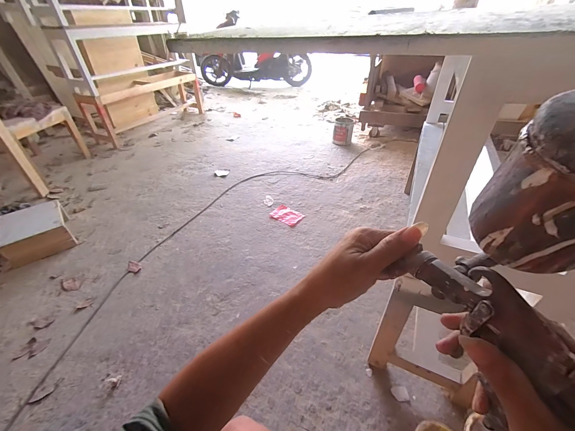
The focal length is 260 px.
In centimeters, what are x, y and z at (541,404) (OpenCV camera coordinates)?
(15.7, 11.7, 15.9)

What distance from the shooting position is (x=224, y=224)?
4.935 ft

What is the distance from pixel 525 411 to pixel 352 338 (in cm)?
84.0

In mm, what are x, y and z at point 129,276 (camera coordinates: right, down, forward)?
(-767, 295, 1243)

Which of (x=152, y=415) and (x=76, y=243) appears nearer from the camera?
(x=152, y=415)

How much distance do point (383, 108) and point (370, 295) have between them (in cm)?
199.8

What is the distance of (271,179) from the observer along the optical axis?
1.948 meters

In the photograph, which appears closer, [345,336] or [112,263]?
[345,336]

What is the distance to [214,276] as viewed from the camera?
120.0 cm

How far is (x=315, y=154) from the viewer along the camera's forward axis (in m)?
2.294

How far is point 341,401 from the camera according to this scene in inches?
30.93

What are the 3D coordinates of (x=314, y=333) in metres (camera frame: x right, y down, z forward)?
(0.102, 0.441, 0.954)

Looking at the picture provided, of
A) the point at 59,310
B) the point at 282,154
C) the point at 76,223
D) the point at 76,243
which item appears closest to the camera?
the point at 59,310

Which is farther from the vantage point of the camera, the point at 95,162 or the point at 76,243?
the point at 95,162

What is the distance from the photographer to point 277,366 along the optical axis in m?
0.869

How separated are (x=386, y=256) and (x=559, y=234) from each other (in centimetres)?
11.7

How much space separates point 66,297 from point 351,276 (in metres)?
1.490

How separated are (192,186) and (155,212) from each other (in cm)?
33.4

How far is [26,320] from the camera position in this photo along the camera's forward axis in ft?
3.660

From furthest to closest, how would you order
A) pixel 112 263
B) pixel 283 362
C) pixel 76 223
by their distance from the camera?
pixel 76 223 > pixel 112 263 > pixel 283 362

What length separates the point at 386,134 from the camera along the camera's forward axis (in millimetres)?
2508

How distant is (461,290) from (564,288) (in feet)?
1.431

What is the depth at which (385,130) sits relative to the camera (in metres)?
2.506
